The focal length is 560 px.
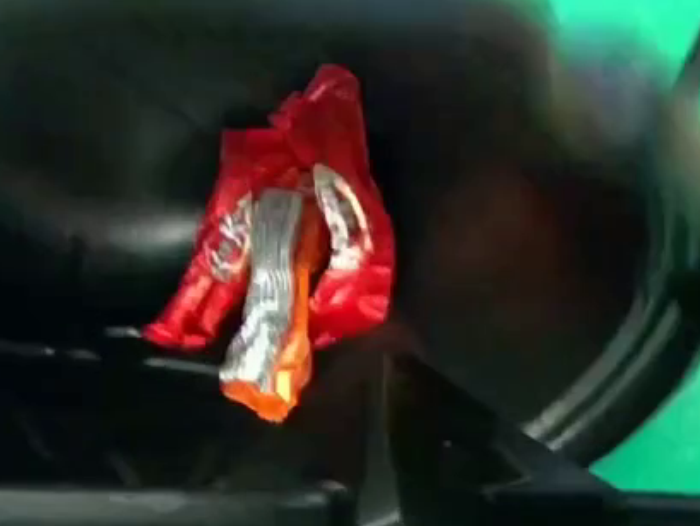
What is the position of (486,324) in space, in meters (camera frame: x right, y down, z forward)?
(0.035, 0.016, 0.148)

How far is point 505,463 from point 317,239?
0.087 m

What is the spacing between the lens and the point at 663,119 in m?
0.154

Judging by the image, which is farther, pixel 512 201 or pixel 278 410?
pixel 512 201

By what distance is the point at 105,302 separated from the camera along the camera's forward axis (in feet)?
0.516

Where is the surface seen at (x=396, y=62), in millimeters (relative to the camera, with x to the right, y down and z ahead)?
(12, -54, 154)

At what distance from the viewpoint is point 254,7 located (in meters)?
0.150

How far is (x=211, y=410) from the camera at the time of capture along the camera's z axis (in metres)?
0.145

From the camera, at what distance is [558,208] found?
152mm

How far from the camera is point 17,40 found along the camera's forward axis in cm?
13.8

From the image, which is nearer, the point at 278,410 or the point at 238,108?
the point at 278,410

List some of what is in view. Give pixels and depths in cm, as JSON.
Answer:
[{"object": "red packet", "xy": [278, 249], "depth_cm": 13.8}]

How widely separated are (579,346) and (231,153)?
0.104 m

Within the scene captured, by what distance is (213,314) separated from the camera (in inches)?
5.79

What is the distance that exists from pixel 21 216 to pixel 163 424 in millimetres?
74

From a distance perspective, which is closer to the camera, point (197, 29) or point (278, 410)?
point (278, 410)

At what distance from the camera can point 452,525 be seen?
0.065 meters

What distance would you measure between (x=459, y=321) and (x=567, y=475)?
0.291 feet
